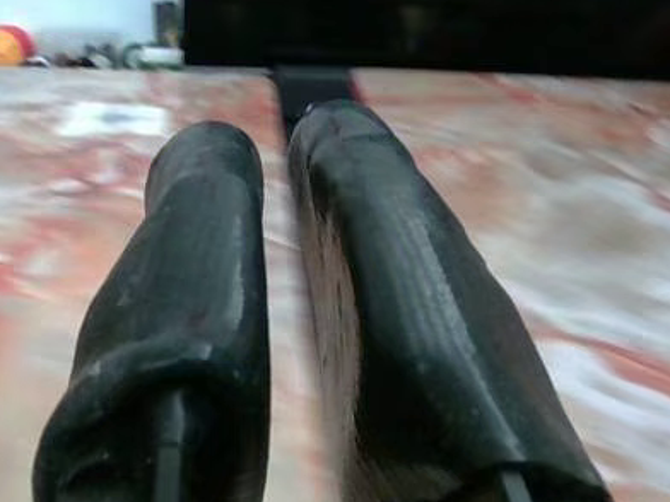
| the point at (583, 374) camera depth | 0.325 metres |
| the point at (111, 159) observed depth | 0.532 metres |
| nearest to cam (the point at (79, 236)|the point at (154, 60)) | The point at (79, 236) |
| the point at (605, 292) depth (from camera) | 0.394 metres |
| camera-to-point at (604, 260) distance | 0.430 metres |
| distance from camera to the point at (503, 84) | 0.822 metres |
